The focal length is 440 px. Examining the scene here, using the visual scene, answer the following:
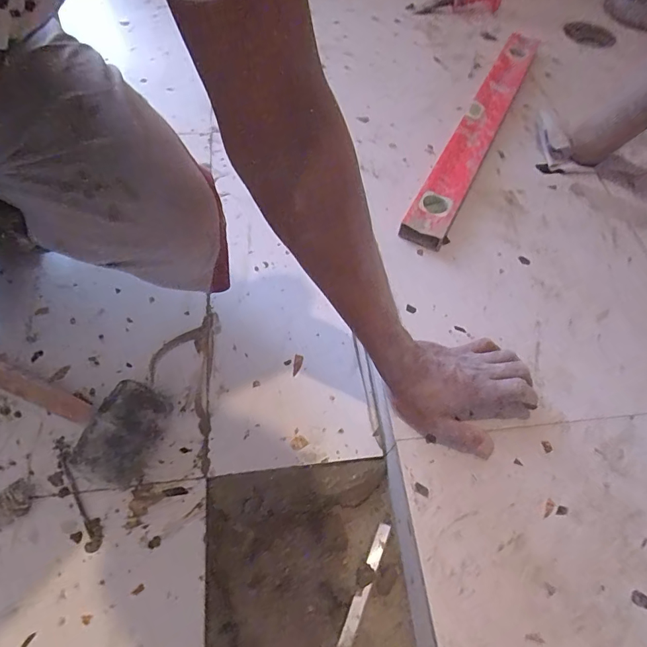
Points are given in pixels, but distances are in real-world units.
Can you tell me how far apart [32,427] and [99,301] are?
0.178 meters

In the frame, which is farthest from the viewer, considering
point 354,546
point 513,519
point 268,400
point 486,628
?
point 268,400

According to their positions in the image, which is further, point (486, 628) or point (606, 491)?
point (606, 491)

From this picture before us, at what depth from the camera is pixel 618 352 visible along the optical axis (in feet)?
1.713

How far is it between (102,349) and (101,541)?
22.7 centimetres

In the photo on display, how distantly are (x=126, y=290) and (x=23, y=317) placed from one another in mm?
134

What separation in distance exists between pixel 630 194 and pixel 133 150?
2.276ft

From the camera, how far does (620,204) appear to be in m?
0.650

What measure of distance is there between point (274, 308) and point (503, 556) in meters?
0.384

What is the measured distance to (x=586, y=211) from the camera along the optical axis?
0.638m

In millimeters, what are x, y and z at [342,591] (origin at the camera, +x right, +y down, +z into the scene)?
(19, 271, 441)

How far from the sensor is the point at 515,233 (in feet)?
1.992

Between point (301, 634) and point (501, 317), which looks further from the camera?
point (501, 317)

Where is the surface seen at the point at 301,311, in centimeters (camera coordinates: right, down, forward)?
(-2.9, -1.6, 59.1)

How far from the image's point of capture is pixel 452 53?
0.844 metres

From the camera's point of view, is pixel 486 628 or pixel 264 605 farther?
pixel 264 605

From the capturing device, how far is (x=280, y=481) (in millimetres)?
488

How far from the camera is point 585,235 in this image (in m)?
0.621

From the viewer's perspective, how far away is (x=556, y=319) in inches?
20.97

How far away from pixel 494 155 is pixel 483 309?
301 mm

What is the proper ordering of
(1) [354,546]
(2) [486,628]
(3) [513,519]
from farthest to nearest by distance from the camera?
(1) [354,546] > (3) [513,519] > (2) [486,628]

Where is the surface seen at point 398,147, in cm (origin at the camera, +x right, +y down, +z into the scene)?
(12.0, -28.2, 69.9)

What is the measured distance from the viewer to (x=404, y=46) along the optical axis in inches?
32.80
